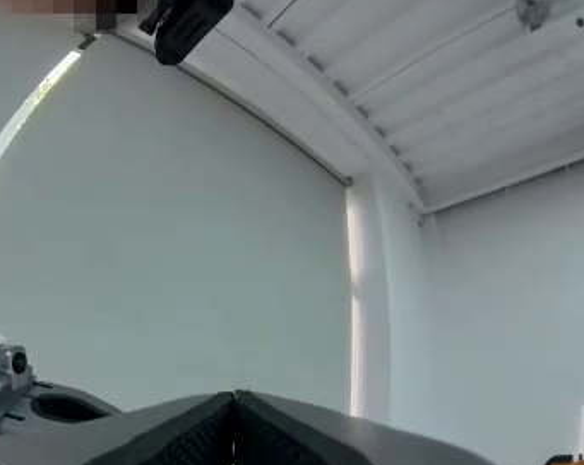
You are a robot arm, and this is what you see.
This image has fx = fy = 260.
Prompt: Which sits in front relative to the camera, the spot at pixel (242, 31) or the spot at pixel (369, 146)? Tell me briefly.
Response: Looks like the spot at pixel (242, 31).

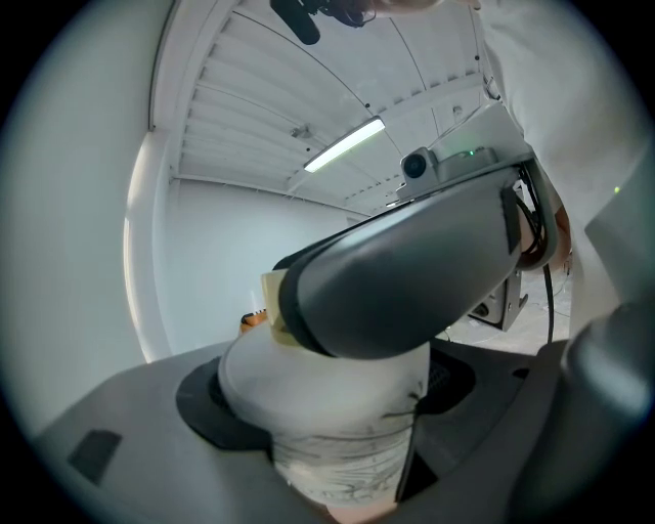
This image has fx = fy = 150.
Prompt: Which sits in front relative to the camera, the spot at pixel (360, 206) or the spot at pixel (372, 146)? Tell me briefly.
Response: Looks like the spot at pixel (372, 146).

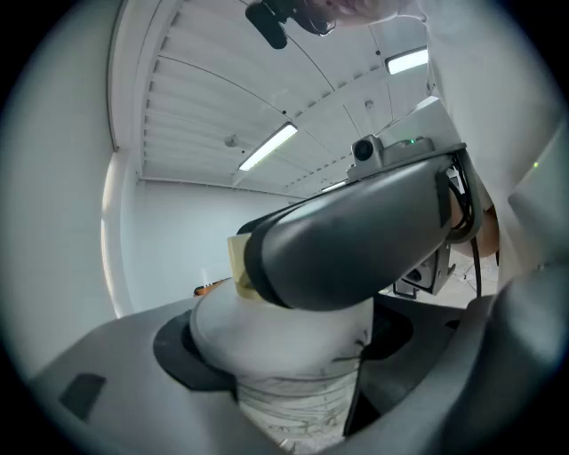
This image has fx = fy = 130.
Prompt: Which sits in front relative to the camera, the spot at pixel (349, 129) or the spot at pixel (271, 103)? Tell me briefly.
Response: Looks like the spot at pixel (271, 103).

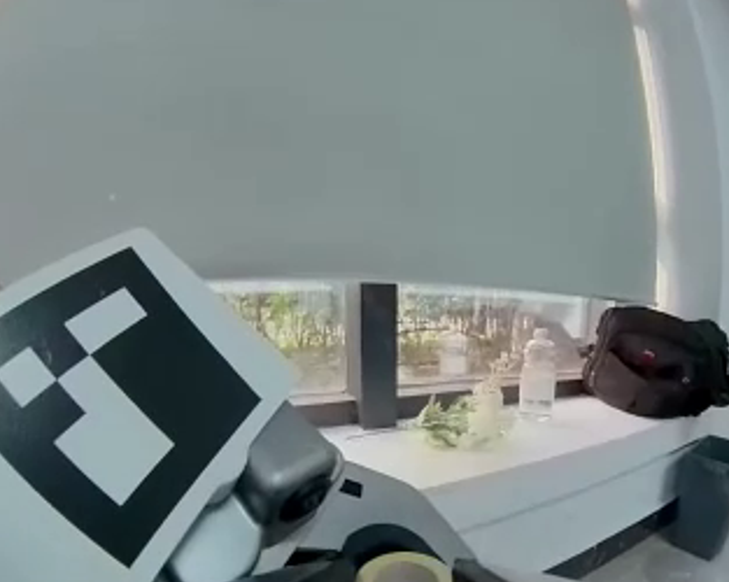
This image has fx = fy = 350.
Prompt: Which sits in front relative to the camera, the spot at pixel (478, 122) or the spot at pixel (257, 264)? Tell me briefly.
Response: Looks like the spot at pixel (257, 264).

